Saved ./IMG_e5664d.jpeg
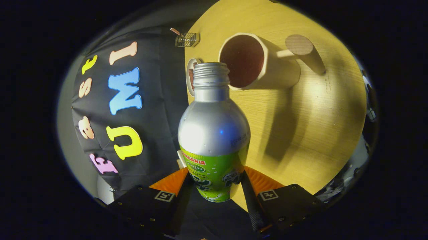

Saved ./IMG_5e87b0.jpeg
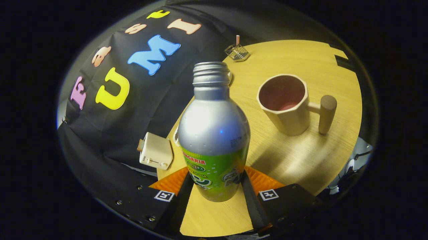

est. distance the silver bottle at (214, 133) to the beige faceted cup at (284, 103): 19.3 cm
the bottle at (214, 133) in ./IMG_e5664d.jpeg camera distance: 7.4 cm
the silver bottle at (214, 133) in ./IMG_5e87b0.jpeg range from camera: 7.3 cm
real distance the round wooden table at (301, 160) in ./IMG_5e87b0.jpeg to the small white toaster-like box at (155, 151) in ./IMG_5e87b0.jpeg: 50.7 cm
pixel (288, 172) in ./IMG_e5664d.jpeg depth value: 19.9 cm
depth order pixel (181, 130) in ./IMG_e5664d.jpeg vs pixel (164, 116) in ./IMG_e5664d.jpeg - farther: pixel (164, 116) in ./IMG_e5664d.jpeg
